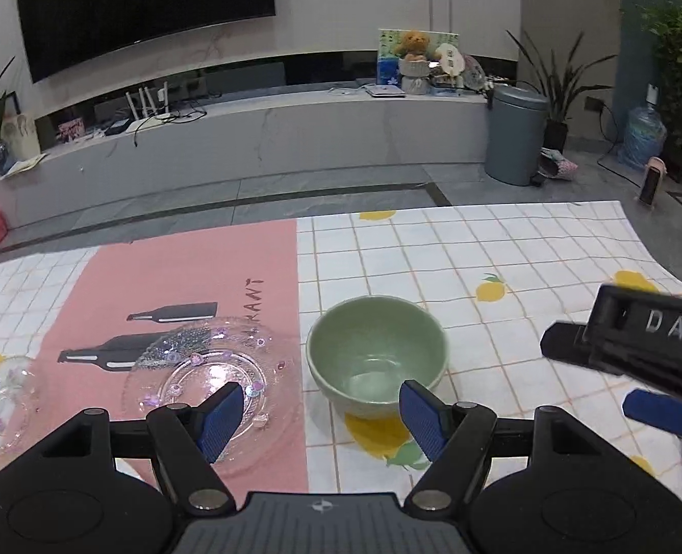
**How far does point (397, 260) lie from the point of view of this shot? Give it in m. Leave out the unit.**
0.405

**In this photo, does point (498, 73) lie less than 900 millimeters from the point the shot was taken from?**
no

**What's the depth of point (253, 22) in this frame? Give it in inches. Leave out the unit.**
51.8

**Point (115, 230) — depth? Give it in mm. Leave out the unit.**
1273

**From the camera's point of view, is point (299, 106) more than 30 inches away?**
yes

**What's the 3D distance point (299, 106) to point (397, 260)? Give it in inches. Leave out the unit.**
46.6

